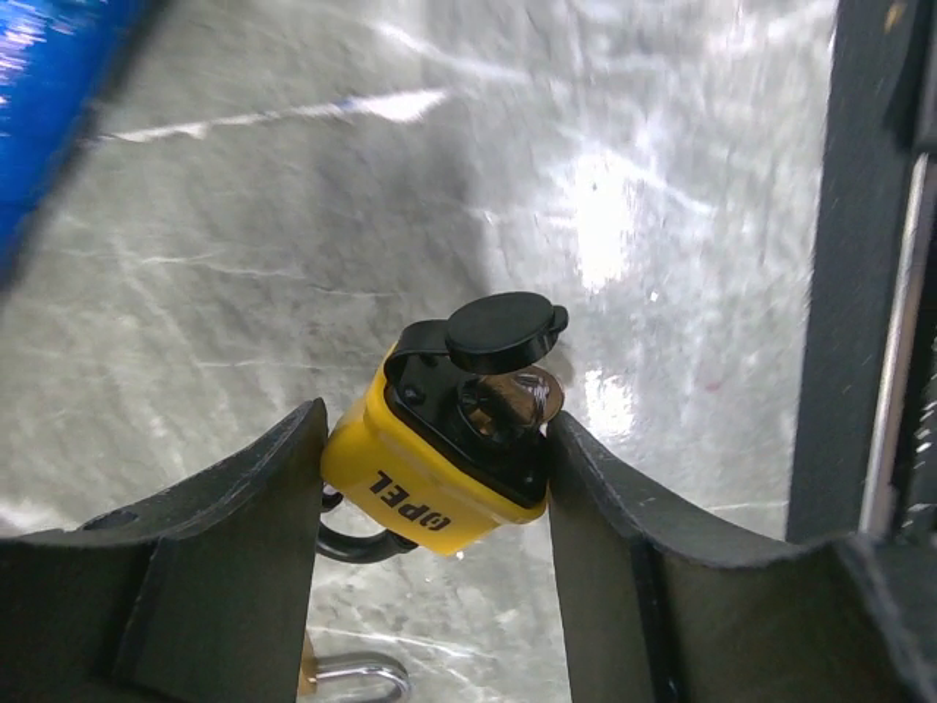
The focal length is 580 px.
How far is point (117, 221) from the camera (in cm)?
15.9
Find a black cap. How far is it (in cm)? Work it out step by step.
Position in the image: (502, 333)
Opposite edges: (445, 333), (558, 333)
Apparent size = 558 − 445 = 113 px
Physical size ≈ 2.2 cm
Depth = focal length × physical size / apparent size = 580 × 2.2 / 113 = 11.3 cm
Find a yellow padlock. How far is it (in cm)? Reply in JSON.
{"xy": [437, 453], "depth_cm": 12.0}
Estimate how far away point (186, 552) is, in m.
0.07
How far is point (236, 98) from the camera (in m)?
0.15
